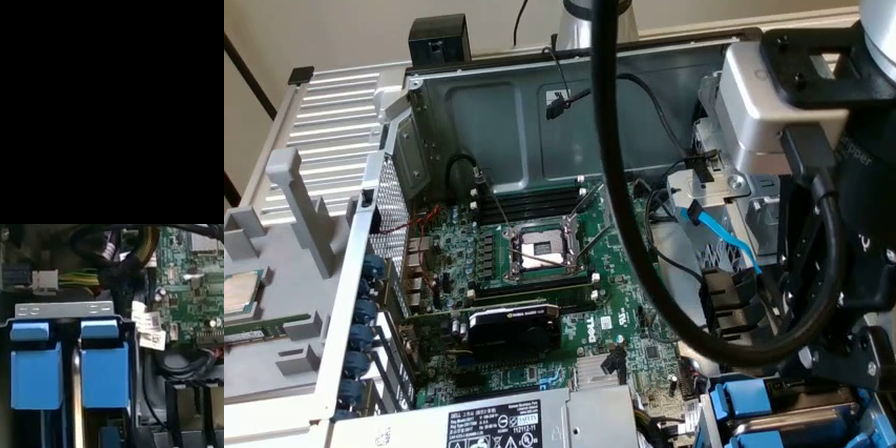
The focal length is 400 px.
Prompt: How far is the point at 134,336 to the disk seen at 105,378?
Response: ~2.3cm

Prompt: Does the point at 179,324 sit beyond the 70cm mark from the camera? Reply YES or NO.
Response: NO

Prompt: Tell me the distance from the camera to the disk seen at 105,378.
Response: ~18.4cm

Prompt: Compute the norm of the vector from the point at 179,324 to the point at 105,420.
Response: ~15.4cm

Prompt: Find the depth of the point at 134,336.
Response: ~18.5cm

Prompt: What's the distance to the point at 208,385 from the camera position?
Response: ~25.7cm

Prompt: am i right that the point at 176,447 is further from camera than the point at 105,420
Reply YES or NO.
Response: YES

